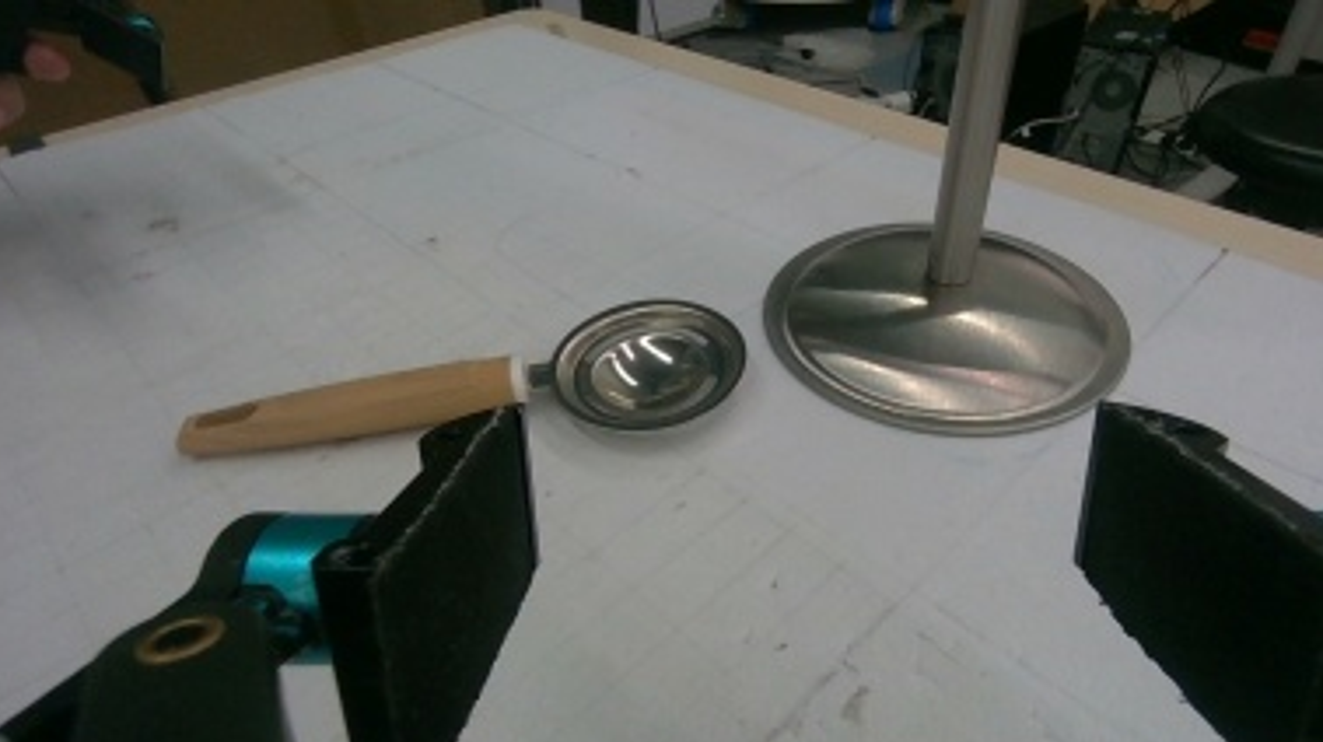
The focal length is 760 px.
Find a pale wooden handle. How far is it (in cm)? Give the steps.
Position in the image: (414, 397)
Edge pixels: (181, 437), (520, 381)
Size in the image = √((520 − 181)² + (437 − 381)²) = 344 px
Physical size ≈ 12.0 cm
Distance from the camera = focal length × physical size ÷ size in the image = 760 × 12.0 ÷ 344 = 26.5 cm
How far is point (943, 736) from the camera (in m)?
0.187
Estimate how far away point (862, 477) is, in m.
0.252
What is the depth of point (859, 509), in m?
0.243
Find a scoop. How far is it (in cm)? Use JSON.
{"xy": [642, 369], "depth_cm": 28.7}
